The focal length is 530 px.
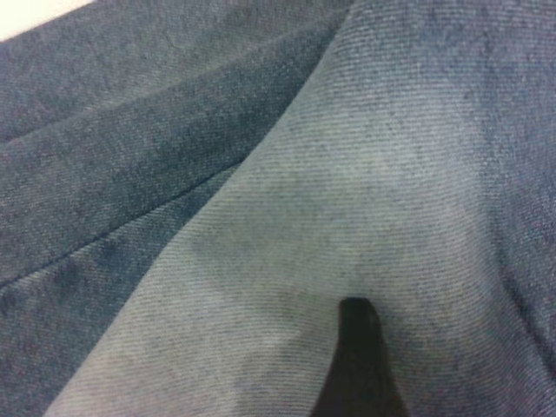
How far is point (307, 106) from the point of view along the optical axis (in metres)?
0.124

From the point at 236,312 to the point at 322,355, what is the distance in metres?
0.023

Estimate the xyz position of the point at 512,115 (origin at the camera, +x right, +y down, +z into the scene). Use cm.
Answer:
(5.1, -2.2, 12.0)

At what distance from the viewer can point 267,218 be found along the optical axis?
0.126 m

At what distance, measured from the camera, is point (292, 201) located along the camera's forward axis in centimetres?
12.3

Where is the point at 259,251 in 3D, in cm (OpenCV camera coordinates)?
(-0.6, 0.9, 12.8)

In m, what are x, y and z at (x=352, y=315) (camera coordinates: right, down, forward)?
(0.015, 0.022, 0.114)

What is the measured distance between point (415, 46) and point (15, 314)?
0.121 meters

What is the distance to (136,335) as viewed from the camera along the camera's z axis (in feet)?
0.418

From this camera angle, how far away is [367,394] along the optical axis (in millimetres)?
86

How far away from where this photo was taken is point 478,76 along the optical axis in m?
0.118

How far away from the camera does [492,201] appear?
123 millimetres

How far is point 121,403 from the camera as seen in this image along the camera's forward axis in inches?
4.91

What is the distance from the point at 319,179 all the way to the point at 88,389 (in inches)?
2.92

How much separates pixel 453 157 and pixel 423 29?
1.12 inches

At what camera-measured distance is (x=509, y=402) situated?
0.390 feet

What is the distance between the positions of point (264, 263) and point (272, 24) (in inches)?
2.76

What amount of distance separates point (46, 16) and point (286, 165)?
97 mm
